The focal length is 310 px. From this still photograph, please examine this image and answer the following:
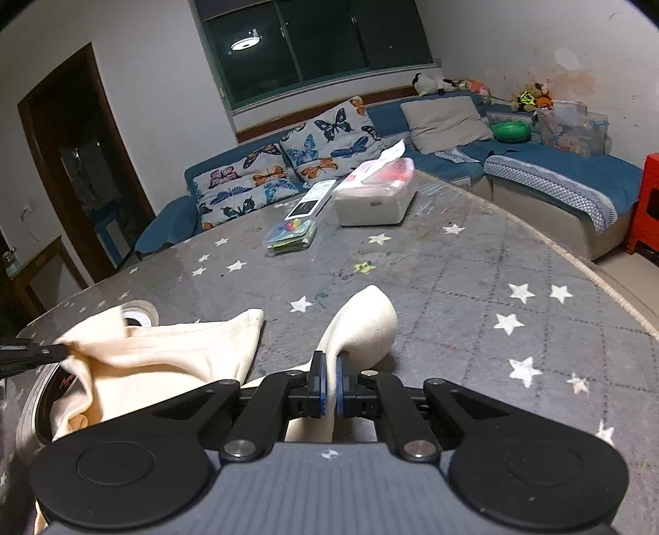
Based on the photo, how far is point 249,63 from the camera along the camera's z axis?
6.972 feet

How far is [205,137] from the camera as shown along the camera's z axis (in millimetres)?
1815

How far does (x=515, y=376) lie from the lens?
164 mm

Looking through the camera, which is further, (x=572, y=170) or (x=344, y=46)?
(x=344, y=46)

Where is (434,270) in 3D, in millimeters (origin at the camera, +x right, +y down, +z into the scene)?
(99, -14, 276)

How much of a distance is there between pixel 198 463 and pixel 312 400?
44 millimetres

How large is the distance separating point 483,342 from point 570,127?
1805mm

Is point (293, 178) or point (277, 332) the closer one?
point (277, 332)

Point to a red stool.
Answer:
(647, 202)

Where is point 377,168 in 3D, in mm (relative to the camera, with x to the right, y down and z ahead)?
(62, -148, 369)

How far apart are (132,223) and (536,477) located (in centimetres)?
411.4

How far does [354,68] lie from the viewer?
2.342m

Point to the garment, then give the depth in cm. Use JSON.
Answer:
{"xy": [165, 354], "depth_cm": 25.2}

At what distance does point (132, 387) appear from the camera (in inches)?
8.81

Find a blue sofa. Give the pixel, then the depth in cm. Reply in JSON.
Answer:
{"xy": [536, 165], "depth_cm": 116.8}

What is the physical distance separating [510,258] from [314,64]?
111.34 inches

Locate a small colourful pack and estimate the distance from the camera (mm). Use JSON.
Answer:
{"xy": [290, 235], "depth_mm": 389}

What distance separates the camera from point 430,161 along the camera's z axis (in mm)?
1617

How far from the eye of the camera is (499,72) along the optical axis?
5.488ft

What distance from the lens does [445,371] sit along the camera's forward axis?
186 millimetres

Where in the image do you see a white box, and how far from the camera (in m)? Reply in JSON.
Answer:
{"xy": [373, 202], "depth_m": 0.363}

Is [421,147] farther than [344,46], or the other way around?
[344,46]
